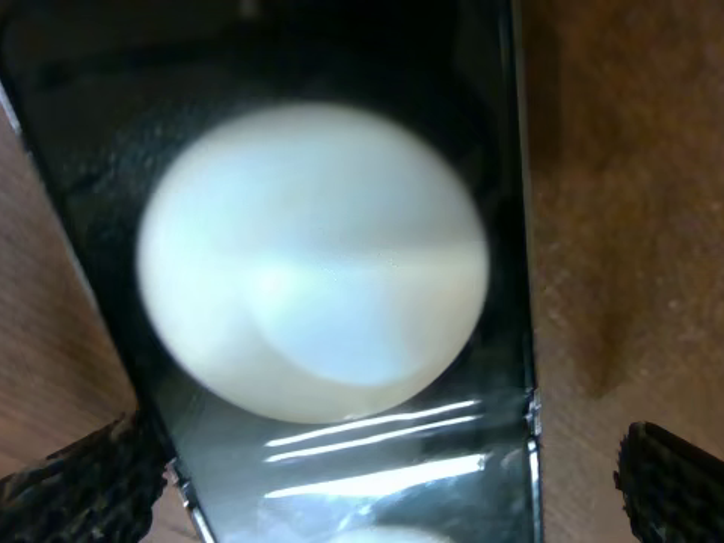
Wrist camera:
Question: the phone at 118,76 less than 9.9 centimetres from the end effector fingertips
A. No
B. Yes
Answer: B. Yes

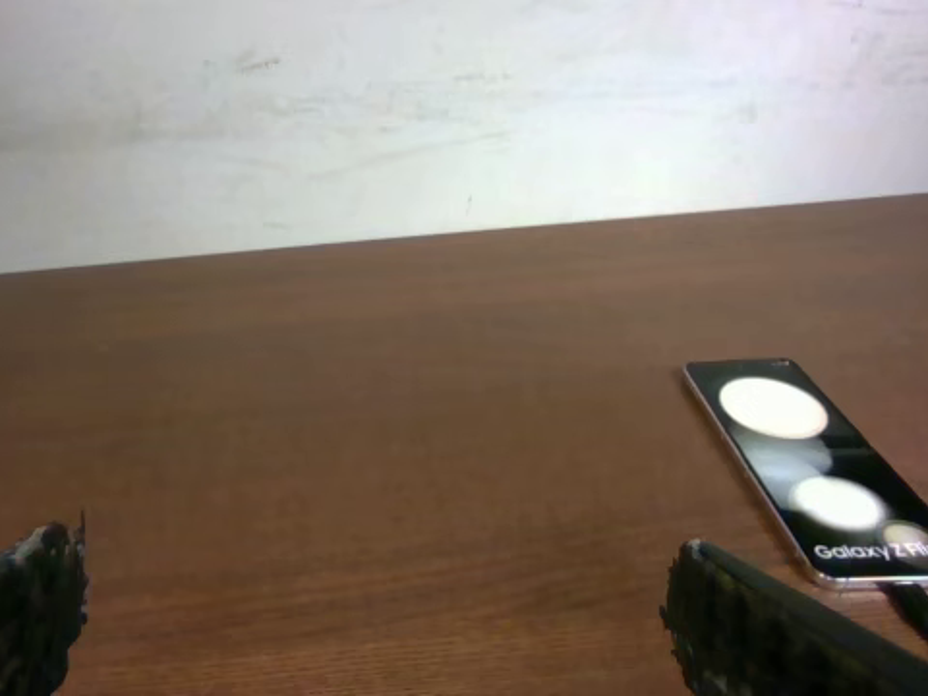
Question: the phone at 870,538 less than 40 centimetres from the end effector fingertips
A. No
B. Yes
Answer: B. Yes

